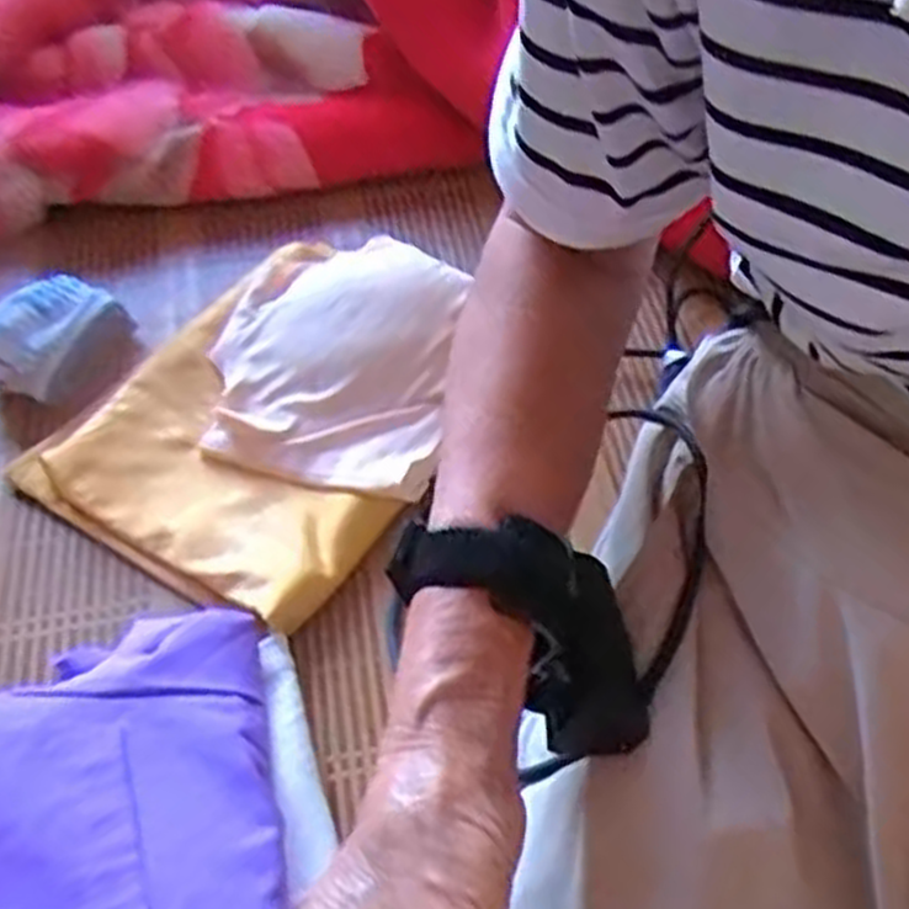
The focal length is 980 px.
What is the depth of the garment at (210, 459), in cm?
54.8
